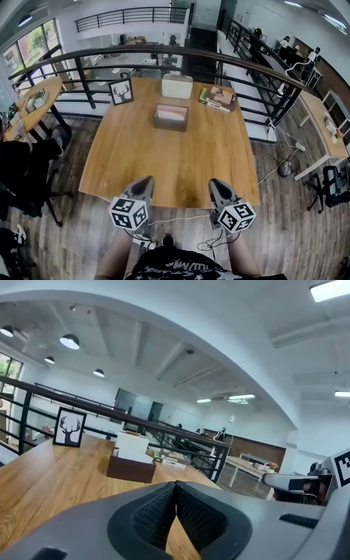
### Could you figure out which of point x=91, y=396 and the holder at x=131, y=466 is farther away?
point x=91, y=396

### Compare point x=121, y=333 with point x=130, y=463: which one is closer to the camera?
point x=130, y=463

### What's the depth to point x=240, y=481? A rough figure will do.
3.1 meters

